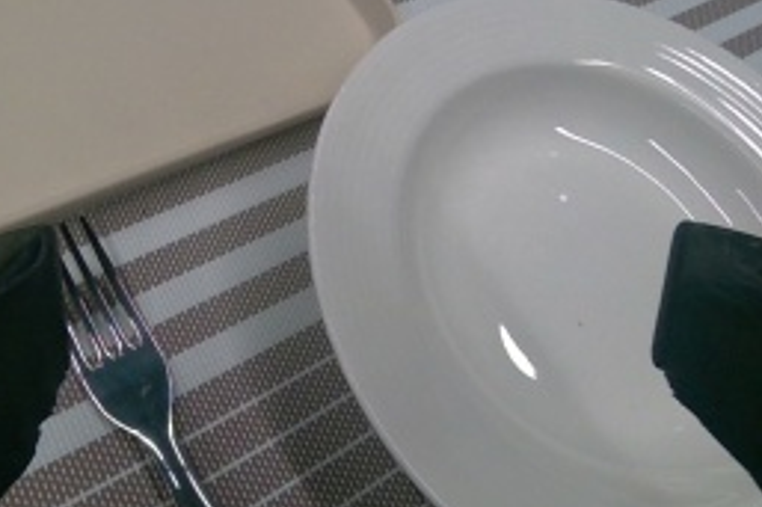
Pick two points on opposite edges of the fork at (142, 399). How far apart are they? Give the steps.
Actual span ≈ 1.9 cm
Opposite edges: (107, 419), (169, 385)
Span in pixels = √((169 - 107)² + (419 - 385)²) = 71 px
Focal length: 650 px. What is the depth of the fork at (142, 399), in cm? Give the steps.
Depth = focal length × actual span / span in pixels = 650 × 1.9 / 71 = 17.4 cm
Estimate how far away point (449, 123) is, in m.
0.226
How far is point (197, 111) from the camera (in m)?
0.232
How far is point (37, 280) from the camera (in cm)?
7.4
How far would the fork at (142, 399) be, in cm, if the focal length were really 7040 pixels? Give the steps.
Depth = focal length × actual span / span in pixels = 7040 × 1.9 / 71 = 188.4 cm
